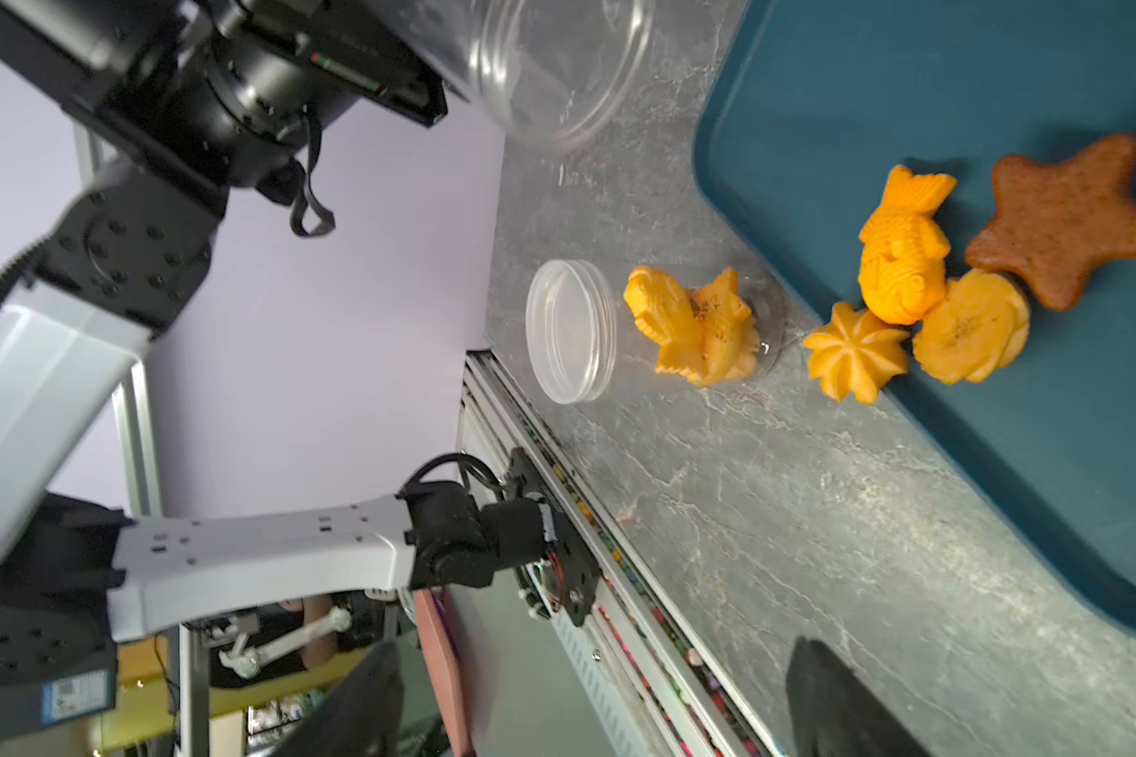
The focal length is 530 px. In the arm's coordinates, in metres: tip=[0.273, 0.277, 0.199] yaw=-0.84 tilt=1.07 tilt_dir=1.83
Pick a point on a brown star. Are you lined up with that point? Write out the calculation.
Brown star: pixel (1068, 223)
Going straight down, the gripper lands at: (1025, 516)
Error right in the image ≈ 0.011 m
Error up in the image ≈ 0.093 m
Image right, in the arm's axes = (cos(yaw), sin(yaw)) = (cos(-0.84), sin(-0.84)) = (0.667, -0.745)
Image up, in the arm's axes = (-sin(yaw), cos(yaw)) = (0.745, 0.667)
Move = error right × image right + error up × image up = 0.011 × (0.667, -0.745) + 0.093 × (0.745, 0.667) = (0.077, 0.054) m
New position = tip + move = (0.273, 0.277) + (0.077, 0.054) = (0.350, 0.331) m
Length of the move = √(0.077² + 0.054²) = 0.094 m
Lined up (within 0.02 m)? 0.094 ≥ 0.02, so no
